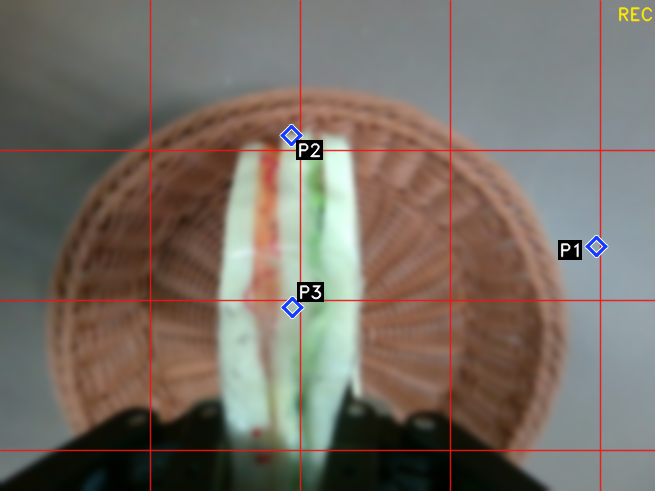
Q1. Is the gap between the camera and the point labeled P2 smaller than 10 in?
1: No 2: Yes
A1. 2

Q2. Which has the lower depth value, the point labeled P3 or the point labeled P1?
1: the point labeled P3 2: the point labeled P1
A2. 1

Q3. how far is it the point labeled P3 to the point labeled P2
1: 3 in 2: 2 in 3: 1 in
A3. 1

